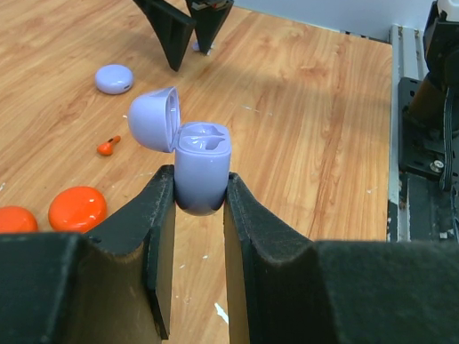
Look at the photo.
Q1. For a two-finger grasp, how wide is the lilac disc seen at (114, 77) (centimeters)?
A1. That'd be about 4.7 centimeters.

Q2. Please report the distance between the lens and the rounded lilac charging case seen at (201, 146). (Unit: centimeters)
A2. 12.5 centimeters or so.

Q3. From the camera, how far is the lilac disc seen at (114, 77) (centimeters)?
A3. Its depth is about 44.2 centimeters.

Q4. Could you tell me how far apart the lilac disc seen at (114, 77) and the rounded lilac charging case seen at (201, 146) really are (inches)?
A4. approx 13.6 inches

